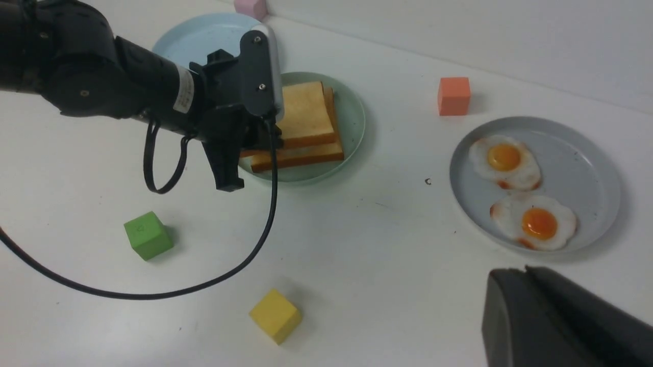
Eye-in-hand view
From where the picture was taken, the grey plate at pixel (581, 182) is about 0.546 metres away.
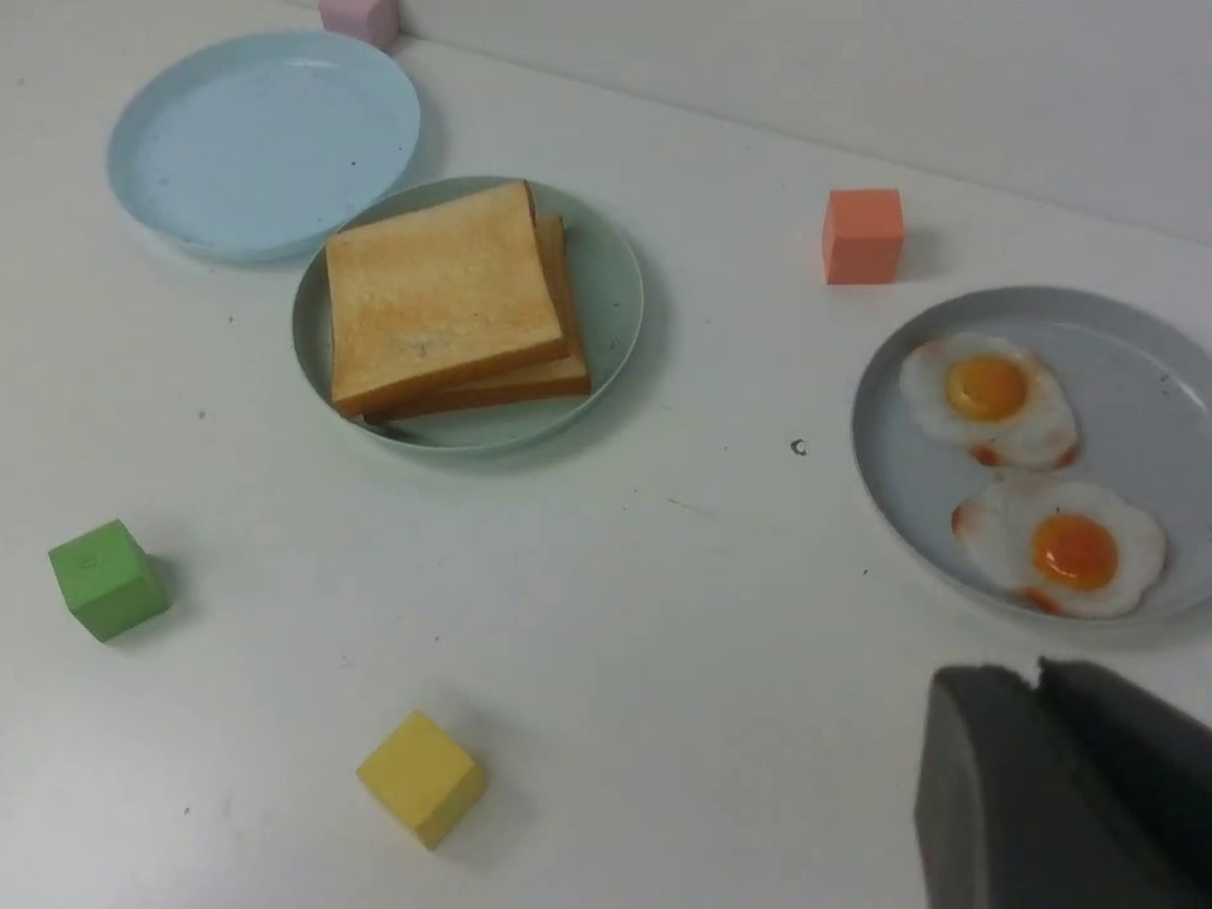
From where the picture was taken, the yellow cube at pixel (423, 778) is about 0.455 metres away.
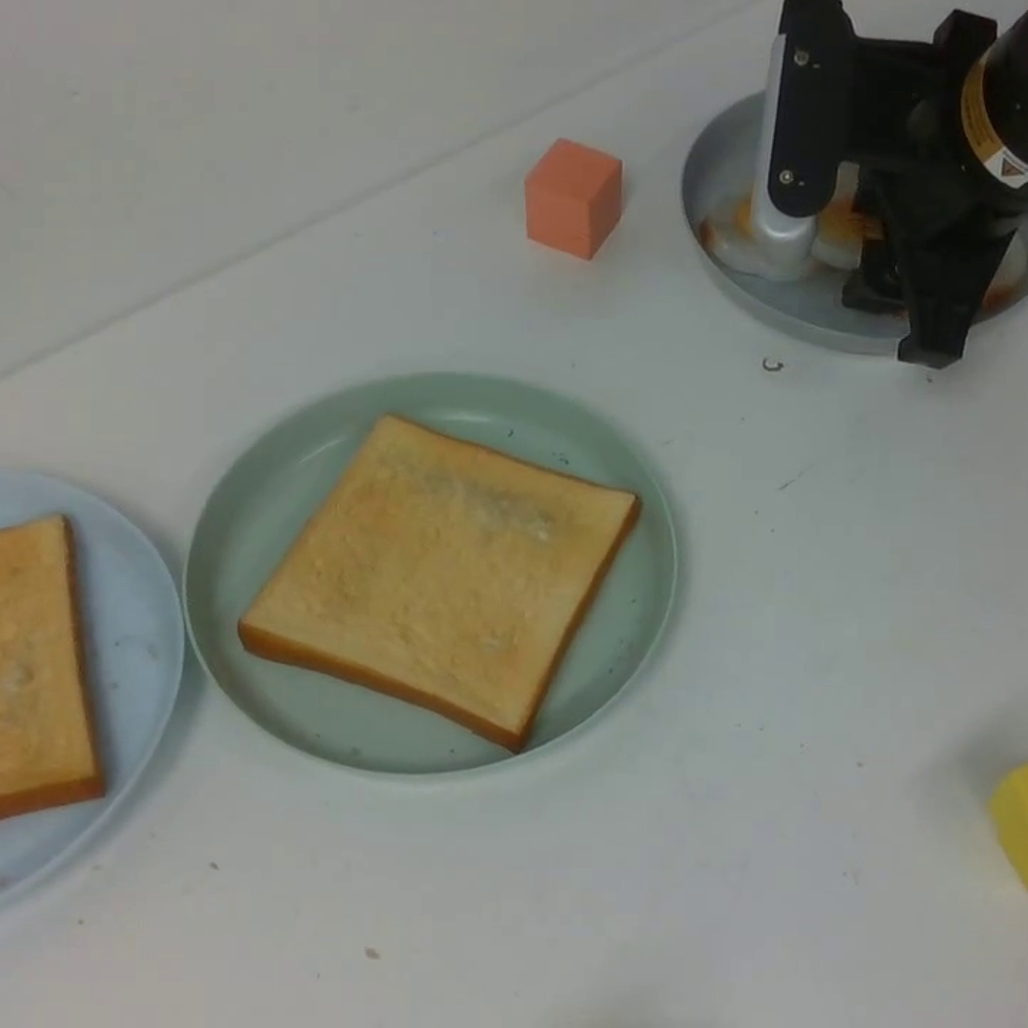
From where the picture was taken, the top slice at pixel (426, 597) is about 0.488 metres away.
